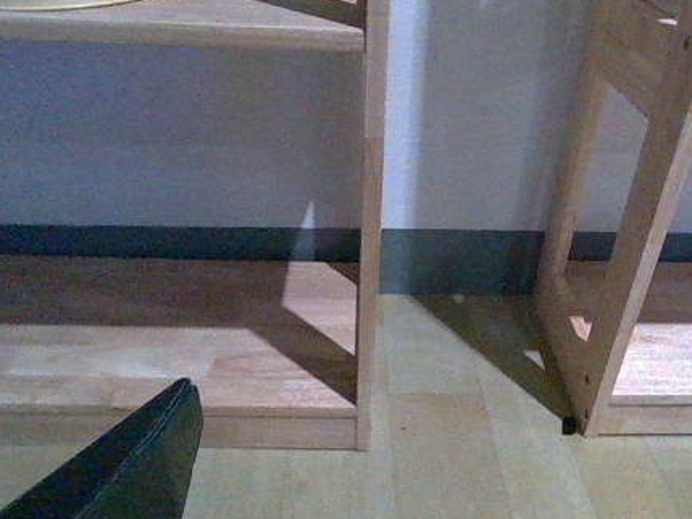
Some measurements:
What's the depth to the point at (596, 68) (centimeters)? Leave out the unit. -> 73.5
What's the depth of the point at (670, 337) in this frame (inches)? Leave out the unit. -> 31.9
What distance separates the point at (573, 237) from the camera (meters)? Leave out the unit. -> 0.948
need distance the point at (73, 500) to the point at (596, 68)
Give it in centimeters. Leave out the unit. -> 77.7
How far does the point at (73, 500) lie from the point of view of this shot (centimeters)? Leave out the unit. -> 7.2
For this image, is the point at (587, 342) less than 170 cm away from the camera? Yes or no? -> yes
